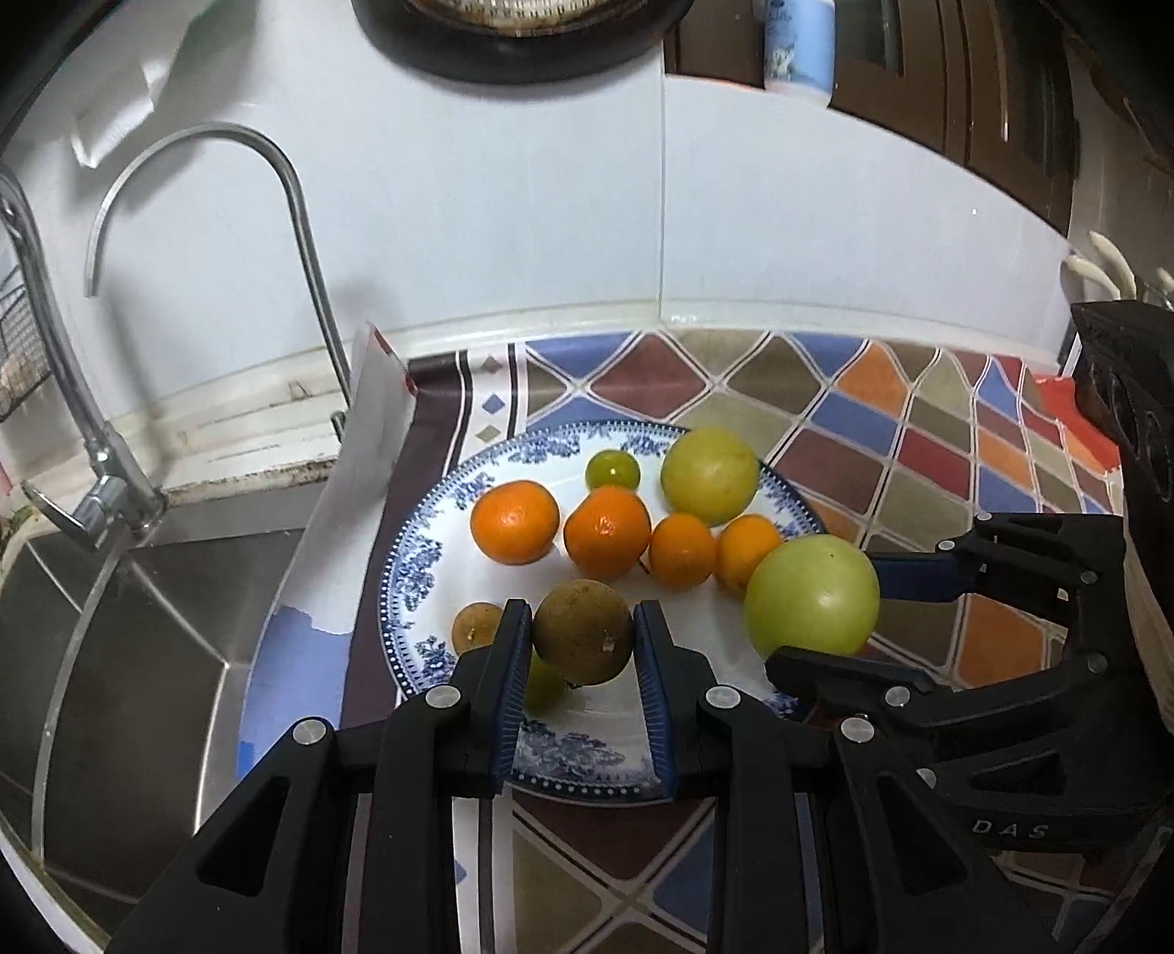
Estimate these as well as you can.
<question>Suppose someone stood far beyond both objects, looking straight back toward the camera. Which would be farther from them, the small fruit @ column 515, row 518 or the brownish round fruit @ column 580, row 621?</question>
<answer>The brownish round fruit.</answer>
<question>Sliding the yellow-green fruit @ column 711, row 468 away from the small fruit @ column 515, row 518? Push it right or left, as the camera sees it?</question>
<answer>Right.</answer>
